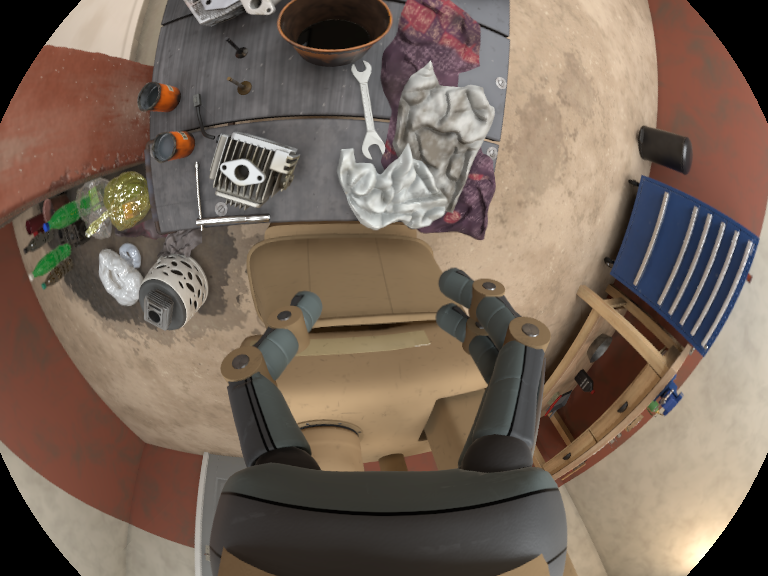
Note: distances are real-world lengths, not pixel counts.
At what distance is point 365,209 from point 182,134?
310 mm

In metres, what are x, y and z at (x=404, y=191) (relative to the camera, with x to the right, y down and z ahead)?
(0.031, -0.146, 0.361)

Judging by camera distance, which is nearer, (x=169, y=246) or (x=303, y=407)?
(x=303, y=407)

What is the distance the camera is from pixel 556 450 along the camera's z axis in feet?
6.01

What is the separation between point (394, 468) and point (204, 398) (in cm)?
143.5

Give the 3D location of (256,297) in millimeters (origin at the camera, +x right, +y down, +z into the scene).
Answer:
(-353, 26, 637)

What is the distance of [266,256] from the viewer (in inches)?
21.45

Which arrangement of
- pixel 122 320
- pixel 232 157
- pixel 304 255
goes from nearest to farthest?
pixel 232 157 < pixel 304 255 < pixel 122 320

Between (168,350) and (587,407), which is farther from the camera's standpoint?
(587,407)

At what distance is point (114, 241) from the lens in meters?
0.61

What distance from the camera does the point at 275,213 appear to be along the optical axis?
0.36 meters

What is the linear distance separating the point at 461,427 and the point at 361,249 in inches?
16.75

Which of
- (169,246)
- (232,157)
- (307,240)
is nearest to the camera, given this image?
(232,157)

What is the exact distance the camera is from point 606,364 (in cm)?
146.8

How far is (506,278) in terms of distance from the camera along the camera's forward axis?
1132 mm

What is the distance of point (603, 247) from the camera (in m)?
1.20

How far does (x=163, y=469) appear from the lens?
1.32 metres

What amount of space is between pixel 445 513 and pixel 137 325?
1510mm

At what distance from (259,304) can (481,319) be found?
2.137 ft

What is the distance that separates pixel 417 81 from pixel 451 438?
19.78 inches

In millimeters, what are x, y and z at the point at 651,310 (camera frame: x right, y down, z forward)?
(1950, 164, 1081)

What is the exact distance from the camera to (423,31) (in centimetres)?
23.5
